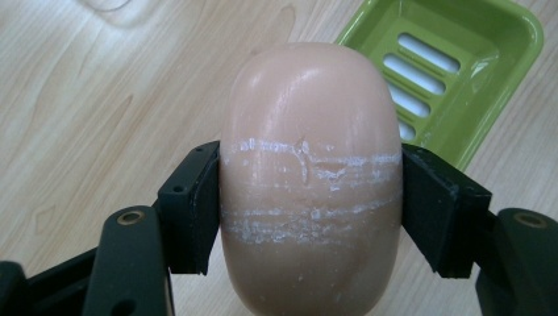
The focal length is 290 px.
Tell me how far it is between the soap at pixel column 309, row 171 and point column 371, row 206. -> ~19 mm
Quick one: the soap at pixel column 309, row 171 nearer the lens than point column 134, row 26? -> yep
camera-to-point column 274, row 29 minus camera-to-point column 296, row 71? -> ~126 mm
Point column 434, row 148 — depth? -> ~165 mm
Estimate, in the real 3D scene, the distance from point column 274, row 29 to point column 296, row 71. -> ~144 mm
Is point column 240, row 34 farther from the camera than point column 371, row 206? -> yep
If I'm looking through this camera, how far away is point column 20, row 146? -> ~207 mm
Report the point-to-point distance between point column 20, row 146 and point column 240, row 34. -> ~180 mm
